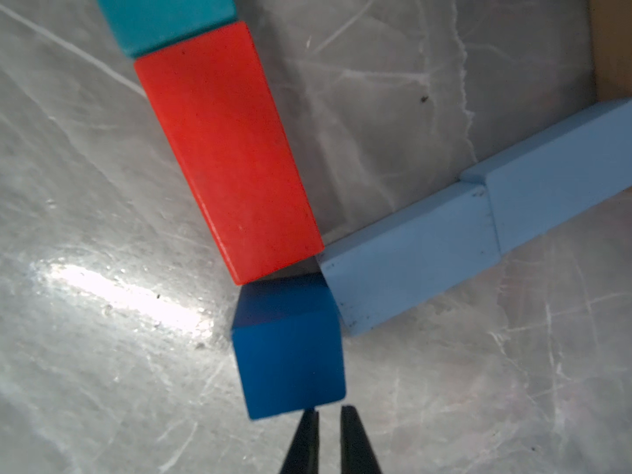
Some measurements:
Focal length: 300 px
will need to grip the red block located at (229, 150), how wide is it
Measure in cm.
around 2.9 cm
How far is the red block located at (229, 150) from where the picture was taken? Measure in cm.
around 7.9 cm
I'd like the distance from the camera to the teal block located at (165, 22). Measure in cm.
around 7.0 cm
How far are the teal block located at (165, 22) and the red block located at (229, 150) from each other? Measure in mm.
around 30 mm
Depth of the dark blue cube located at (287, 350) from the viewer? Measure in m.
around 0.082 m
